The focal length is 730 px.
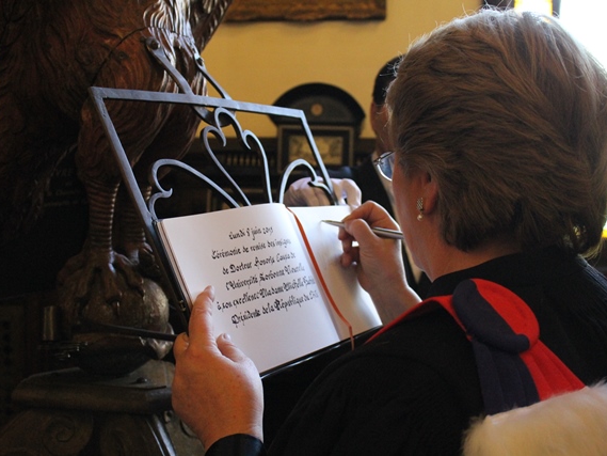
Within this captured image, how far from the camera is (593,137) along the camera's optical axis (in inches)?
33.8

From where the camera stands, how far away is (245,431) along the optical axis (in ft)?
2.89

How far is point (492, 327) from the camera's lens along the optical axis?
750 millimetres

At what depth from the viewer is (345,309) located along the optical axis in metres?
1.26

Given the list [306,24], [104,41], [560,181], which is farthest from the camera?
[306,24]

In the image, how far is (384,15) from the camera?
3289 millimetres

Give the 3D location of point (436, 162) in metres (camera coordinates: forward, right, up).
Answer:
(0.86, 0.16, 0.08)

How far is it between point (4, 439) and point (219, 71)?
243 centimetres

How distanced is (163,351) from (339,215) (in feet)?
1.37

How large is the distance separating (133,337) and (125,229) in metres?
0.23

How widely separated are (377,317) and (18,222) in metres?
0.75

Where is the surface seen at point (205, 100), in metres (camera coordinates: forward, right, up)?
(1.16, -0.16, 0.20)

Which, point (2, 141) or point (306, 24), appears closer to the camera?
point (2, 141)

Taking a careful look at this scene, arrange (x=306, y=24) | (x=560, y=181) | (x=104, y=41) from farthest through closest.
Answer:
(x=306, y=24), (x=104, y=41), (x=560, y=181)

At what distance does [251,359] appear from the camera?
994 mm

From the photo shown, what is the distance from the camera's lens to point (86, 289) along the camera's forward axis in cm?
125

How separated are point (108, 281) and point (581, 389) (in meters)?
0.81

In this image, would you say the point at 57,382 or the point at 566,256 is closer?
the point at 566,256

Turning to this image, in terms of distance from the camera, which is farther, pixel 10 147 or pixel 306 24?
pixel 306 24

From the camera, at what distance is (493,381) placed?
712 millimetres

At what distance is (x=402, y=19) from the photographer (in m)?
3.31

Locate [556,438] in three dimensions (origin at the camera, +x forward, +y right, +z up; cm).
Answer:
(66, 23, -19)

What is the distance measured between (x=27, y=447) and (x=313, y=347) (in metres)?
0.54
